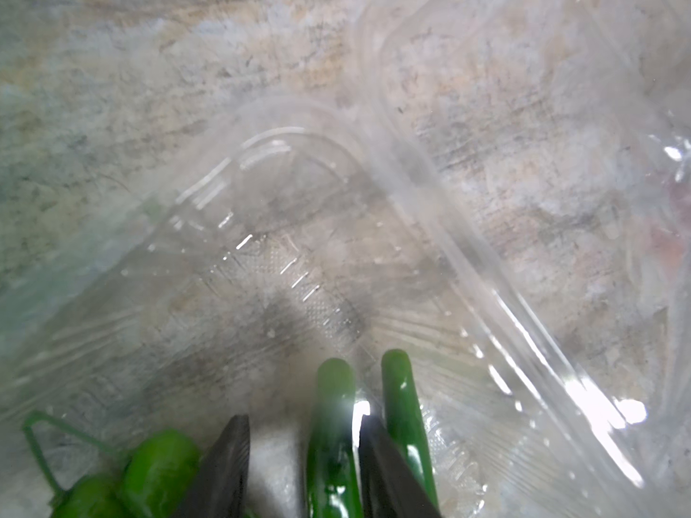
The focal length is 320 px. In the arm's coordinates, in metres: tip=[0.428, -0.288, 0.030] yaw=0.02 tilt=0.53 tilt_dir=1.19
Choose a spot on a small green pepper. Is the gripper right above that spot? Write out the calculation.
Small green pepper: pixel (334, 498)
Spot straight below the gripper: (295, 409)
Error right in the picture ≈ 0.006 m
Error up in the picture ≈ -0.013 m
Picture right, in the arm's axes = (cos(yaw), sin(yaw)) = (cos(0.02), sin(0.02)) = (1.000, 0.020)
Picture up, in the arm's axes = (-sin(yaw), cos(yaw)) = (-0.020, 1.000)
Move = error right · picture right + error up · picture up = 0.006 · (1.000, 0.020) + (-0.013) · (-0.020, 1.000) = (0.006, -0.013) m
Target = tip + move = (0.428, -0.288) + (0.006, -0.013) = (0.434, -0.301) m
Length of the move = √(0.006² + (-0.013)²) = 0.014 m
Lined up (within 0.02 m)? 0.014 < 0.02, so yes
